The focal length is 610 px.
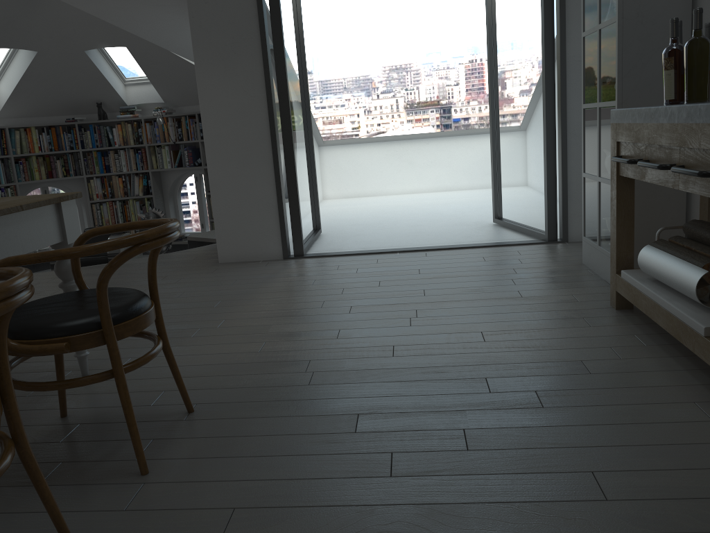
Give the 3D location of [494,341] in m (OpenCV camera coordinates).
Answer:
(0.62, 0.41, 2.72)

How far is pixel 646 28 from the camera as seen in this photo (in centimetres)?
308

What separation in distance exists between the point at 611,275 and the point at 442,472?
5.69 feet

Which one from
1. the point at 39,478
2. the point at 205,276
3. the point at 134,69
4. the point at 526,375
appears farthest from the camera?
the point at 134,69

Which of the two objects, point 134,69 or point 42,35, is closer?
point 42,35

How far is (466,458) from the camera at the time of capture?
1.80 metres

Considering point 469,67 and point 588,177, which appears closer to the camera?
point 588,177

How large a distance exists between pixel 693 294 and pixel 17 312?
2306mm

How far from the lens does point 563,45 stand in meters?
4.36

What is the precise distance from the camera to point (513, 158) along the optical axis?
21.6m

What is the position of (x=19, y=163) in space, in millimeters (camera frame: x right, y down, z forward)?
(-4661, -1175, 8546)

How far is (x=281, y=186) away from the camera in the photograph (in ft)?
15.5

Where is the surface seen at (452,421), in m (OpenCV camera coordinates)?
(0.32, 0.57, 2.03)

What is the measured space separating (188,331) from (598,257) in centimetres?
238

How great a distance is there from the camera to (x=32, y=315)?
1.88m

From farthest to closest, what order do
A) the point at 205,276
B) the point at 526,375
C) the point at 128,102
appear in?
the point at 128,102 → the point at 205,276 → the point at 526,375

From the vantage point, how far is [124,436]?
2.11 meters

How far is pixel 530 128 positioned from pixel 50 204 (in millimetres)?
20935

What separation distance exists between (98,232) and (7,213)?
0.31 m

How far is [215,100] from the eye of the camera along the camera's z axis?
4647 millimetres

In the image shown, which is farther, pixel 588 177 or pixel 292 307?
pixel 588 177

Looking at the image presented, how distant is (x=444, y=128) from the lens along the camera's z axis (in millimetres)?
20740

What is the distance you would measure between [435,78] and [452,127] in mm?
1695
